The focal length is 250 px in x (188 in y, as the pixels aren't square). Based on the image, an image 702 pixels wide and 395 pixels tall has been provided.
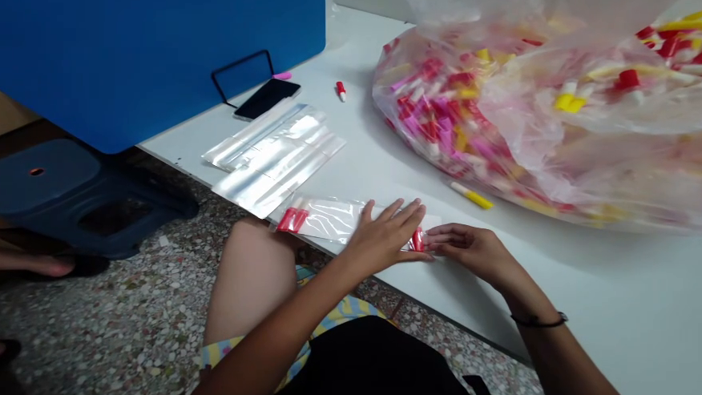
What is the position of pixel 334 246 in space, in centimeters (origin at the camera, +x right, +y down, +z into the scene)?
(-2.5, 9.1, 36.6)

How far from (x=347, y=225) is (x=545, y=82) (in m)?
0.401

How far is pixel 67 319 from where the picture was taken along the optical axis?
0.841 m

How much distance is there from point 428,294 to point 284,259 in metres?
0.213

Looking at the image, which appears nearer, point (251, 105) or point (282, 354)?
point (282, 354)

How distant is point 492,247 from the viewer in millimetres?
315

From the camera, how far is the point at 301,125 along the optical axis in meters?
0.437

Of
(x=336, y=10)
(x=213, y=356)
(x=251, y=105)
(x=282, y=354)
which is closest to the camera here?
(x=282, y=354)

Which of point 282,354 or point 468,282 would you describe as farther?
point 468,282

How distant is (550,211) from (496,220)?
0.068 meters

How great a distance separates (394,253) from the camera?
338 millimetres

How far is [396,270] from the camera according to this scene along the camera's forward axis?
36.4 cm

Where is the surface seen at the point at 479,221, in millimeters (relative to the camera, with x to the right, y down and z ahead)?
(199, 49, 414)

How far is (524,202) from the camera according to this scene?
0.393 meters

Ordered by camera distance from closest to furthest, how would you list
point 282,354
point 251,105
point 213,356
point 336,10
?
point 282,354
point 213,356
point 251,105
point 336,10

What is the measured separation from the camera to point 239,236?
392 mm

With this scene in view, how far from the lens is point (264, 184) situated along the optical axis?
38.1 centimetres

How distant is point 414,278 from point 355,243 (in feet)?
0.343

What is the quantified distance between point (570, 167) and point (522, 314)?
0.249 m

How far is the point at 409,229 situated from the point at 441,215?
0.090 m

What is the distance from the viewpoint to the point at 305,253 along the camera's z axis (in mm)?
469

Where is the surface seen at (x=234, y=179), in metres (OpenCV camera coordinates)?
(-0.179, -0.037, 0.369)

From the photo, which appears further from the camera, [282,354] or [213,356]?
[213,356]
